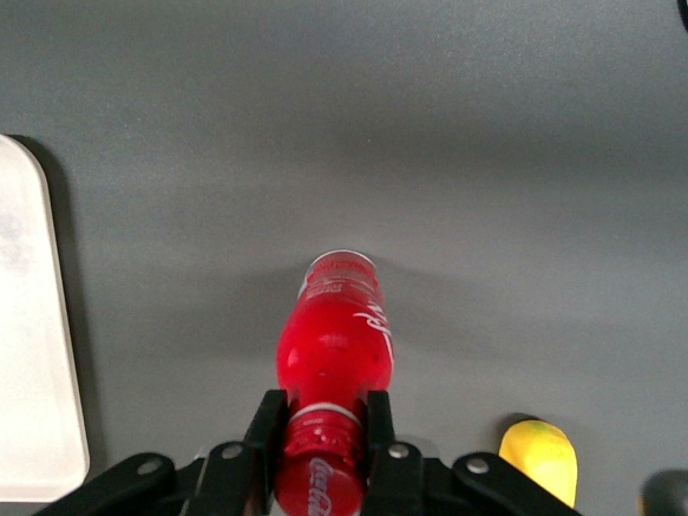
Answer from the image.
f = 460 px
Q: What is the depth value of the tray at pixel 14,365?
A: 12.7 in
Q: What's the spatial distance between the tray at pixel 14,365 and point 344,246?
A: 9.8 in
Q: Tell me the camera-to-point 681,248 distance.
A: 11.4 in
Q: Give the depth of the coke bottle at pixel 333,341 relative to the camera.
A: 6.7 in
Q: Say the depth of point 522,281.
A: 11.7 in
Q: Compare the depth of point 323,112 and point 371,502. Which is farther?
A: Point 323,112
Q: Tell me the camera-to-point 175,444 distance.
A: 13.1 in
